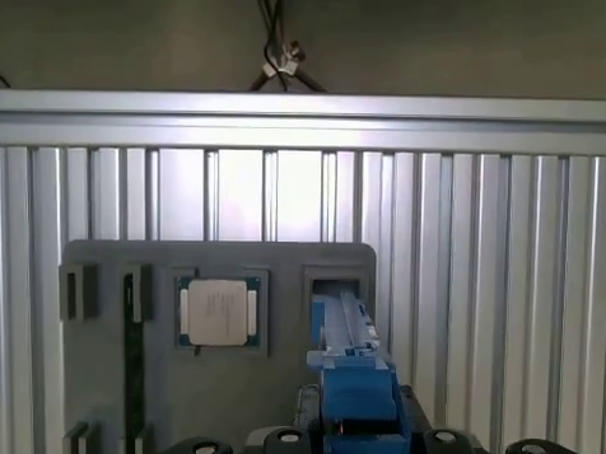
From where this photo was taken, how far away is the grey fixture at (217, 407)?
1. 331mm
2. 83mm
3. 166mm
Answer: 1
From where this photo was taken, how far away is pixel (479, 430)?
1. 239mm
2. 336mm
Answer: 2
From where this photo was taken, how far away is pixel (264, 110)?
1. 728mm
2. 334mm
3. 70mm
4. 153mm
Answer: 2
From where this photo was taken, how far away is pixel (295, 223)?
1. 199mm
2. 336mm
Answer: 2
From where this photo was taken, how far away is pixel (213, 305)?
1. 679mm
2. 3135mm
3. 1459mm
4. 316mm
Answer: 4
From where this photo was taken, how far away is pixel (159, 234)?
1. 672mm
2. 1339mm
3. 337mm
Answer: 3
